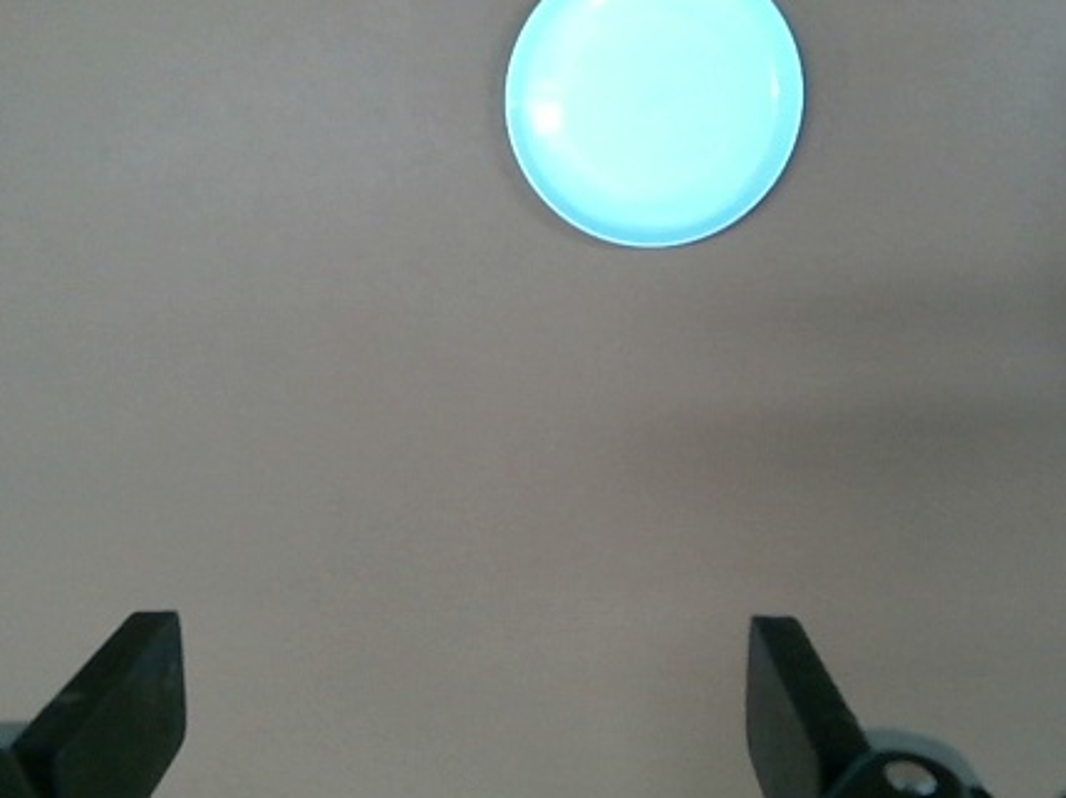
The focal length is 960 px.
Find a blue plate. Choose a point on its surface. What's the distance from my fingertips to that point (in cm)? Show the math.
Where the fingertips would meet: pixel (465, 668), depth ≈ 16.4 cm
Blue plate: pixel (653, 73), depth ≈ 60.9 cm
Forward = object depth - fingertip depth = 60.9 - 16.4 = 44.5 cm
Right of the fingertips ≈ 9.1 cm
Down from the fingertips ≈ -21.0 cm
Total distance = √(forward² + right² + down²) = √(44.5² + 9.1² + (-21.0)²) = 50.0 cm
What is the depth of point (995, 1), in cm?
59.1
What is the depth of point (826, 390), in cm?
62.9
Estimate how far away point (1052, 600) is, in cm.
63.1
